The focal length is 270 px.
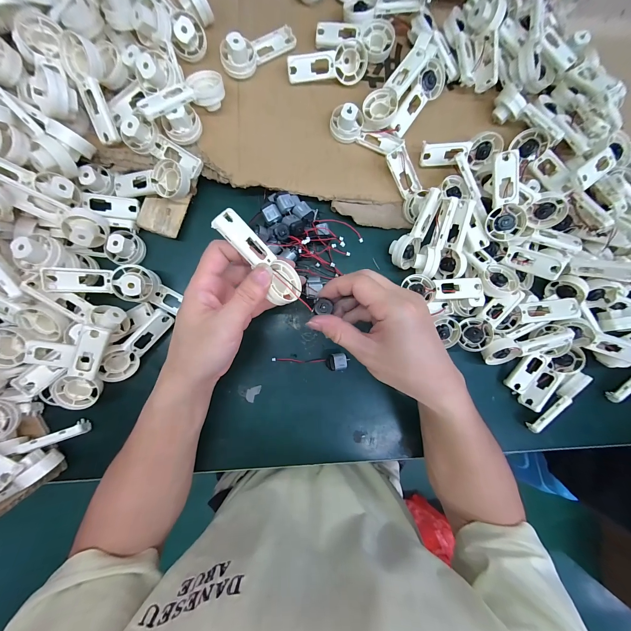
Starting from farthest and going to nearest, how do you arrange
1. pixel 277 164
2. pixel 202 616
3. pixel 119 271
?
pixel 277 164
pixel 119 271
pixel 202 616

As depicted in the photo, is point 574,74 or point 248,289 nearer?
point 248,289

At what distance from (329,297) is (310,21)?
1.212 feet

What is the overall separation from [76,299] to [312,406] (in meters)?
0.288

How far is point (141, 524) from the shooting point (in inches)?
10.24

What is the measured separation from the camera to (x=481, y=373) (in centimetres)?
34.7

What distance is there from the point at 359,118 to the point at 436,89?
105 mm

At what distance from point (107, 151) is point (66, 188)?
0.071 meters

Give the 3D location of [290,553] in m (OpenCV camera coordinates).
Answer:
(-0.023, 0.217, 0.246)

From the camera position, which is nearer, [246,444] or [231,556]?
[231,556]

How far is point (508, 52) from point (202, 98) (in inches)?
14.58

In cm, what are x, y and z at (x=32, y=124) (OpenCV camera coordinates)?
(-28.4, -19.3, 27.1)

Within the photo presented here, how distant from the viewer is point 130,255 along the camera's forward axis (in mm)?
313

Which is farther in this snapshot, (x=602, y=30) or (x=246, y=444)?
(x=602, y=30)

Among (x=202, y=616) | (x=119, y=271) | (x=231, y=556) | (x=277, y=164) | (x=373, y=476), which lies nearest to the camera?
(x=202, y=616)

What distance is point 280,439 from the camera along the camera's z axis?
0.333 m

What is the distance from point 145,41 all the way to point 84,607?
53.6 centimetres

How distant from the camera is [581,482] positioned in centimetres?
51.7

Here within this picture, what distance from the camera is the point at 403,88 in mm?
311

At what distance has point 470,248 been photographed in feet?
1.063

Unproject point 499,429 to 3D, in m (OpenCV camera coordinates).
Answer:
(0.237, 0.146, 0.347)

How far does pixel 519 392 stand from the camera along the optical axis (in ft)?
1.111

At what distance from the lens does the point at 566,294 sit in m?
0.331
